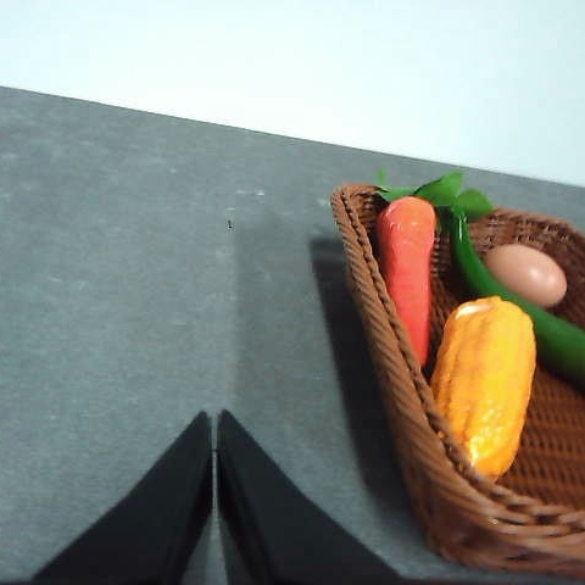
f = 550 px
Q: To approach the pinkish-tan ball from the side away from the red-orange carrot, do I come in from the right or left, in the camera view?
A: right
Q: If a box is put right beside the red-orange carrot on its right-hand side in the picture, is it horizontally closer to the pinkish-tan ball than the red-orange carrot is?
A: yes
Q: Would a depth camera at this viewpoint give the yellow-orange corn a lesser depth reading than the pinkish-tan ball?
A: yes
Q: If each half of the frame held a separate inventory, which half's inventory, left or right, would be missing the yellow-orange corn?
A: left
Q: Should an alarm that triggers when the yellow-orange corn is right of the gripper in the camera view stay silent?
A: no
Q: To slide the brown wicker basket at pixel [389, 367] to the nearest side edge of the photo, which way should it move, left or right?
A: right
